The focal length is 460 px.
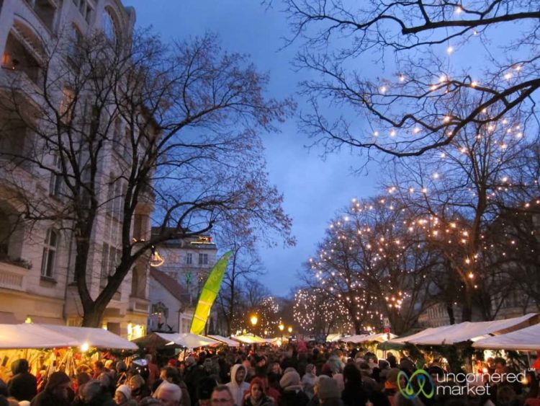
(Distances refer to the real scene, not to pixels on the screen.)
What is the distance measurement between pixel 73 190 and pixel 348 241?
26772mm

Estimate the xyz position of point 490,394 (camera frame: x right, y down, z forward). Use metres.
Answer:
(3.84, 3.34, 8.07)

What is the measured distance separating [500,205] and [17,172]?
16.4 m

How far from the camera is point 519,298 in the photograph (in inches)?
2095

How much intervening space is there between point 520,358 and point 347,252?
2604 centimetres

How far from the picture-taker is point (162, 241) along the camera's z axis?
1630cm

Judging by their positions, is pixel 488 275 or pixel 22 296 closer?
pixel 22 296

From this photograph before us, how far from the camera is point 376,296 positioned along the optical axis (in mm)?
38062

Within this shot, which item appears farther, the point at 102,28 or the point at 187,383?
the point at 102,28

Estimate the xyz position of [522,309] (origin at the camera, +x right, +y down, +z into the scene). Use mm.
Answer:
(28767, 12065, 52812)

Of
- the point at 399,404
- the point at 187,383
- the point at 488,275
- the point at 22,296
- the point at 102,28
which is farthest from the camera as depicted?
the point at 488,275

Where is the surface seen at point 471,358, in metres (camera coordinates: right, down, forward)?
(6.39, 4.94, 14.72)

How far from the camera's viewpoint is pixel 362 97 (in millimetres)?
10141

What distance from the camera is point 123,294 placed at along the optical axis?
2709 centimetres

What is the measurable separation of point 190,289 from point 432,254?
42825 mm

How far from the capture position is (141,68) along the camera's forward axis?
15.7m

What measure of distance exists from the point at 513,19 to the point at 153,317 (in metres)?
49.3

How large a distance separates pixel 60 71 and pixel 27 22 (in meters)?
2.03

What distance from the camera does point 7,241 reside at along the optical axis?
17.5 metres

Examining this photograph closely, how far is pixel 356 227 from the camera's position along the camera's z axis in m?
36.4

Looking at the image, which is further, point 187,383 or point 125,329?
point 125,329

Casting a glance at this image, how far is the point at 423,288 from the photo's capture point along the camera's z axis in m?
44.0

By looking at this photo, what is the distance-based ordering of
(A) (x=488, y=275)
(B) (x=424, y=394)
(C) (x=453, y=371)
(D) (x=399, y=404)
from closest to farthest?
(D) (x=399, y=404) < (B) (x=424, y=394) < (C) (x=453, y=371) < (A) (x=488, y=275)
